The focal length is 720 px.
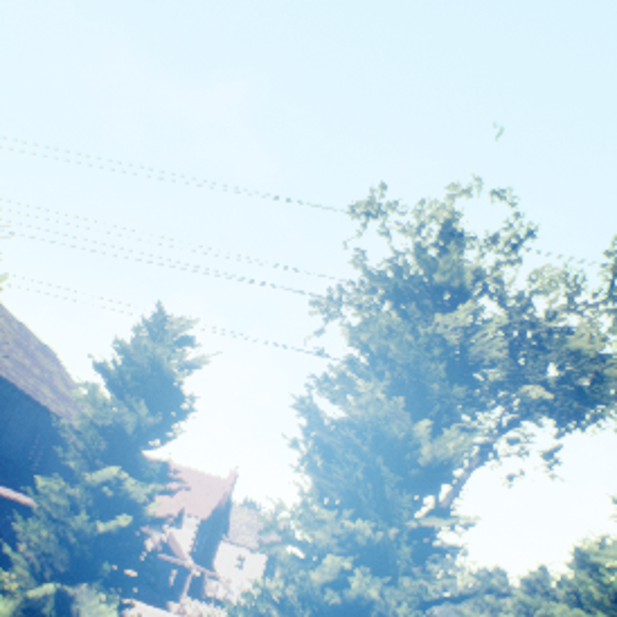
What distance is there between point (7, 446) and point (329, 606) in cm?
1945

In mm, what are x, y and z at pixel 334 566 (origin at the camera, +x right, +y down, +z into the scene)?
(414, 4417, 11891)

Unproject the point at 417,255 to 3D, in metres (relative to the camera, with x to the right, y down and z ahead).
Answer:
(2.29, -1.02, 15.72)

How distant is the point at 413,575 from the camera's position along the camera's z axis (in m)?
12.6

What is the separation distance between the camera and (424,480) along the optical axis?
13192 millimetres

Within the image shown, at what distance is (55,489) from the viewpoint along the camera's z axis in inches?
531

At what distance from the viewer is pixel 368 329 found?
560 inches

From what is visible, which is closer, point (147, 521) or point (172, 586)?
point (147, 521)

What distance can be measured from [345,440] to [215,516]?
52014mm

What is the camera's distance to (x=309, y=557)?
1261cm

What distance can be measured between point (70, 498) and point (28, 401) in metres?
16.0

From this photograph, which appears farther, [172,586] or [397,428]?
[172,586]

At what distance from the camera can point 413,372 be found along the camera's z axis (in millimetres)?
13846

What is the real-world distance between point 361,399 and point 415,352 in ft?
4.56

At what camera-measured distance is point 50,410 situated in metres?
29.3

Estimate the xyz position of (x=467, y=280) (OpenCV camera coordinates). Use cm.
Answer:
(314, -46, 1479)

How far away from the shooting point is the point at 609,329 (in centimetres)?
3157

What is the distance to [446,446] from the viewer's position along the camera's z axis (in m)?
13.3

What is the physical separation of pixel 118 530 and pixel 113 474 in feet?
3.53

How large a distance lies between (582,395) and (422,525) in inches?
866
